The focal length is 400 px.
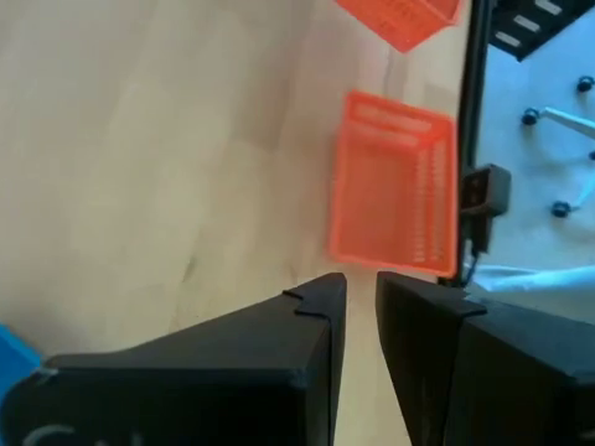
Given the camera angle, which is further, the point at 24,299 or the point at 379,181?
the point at 379,181

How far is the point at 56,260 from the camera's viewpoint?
0.317m

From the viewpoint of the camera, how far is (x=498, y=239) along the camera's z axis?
4.653 feet

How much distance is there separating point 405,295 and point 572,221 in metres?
1.808

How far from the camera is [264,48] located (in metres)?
0.407

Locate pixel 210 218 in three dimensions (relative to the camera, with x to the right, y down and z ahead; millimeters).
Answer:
(-76, -4, 357)

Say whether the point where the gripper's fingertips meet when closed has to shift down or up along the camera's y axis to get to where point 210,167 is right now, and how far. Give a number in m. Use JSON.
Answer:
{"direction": "up", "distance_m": 0.070}

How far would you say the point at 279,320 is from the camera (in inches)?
2.60

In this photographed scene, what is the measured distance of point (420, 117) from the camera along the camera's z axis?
0.379 meters

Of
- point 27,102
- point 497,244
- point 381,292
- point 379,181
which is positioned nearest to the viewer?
point 381,292

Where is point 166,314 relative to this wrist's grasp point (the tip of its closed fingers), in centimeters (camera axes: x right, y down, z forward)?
(-12.2, 5.4, 22.2)

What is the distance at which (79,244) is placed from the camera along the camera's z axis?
324 mm

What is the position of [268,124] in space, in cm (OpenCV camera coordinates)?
(-2.7, -9.5, 39.1)

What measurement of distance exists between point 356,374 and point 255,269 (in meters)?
0.133

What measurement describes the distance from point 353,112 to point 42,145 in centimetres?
26.4

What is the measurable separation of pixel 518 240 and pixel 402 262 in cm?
127.3

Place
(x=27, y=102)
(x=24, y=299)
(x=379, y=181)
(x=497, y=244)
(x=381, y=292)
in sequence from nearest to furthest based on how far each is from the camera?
(x=381, y=292)
(x=24, y=299)
(x=27, y=102)
(x=379, y=181)
(x=497, y=244)

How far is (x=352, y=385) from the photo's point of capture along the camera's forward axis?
0.361 metres

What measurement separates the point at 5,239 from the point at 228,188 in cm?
17.2

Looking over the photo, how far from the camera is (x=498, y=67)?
1.604 m

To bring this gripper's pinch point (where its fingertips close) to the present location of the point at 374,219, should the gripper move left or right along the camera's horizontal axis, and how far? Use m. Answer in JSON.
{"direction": "right", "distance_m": 0.061}

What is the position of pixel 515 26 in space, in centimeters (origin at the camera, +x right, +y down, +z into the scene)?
(38.1, -34.4, 67.9)

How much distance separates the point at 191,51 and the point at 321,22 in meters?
0.146

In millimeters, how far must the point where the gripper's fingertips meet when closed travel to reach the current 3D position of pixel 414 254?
299

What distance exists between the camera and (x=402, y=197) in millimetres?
411

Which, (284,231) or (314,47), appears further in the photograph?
(314,47)

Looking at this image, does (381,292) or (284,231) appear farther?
(284,231)
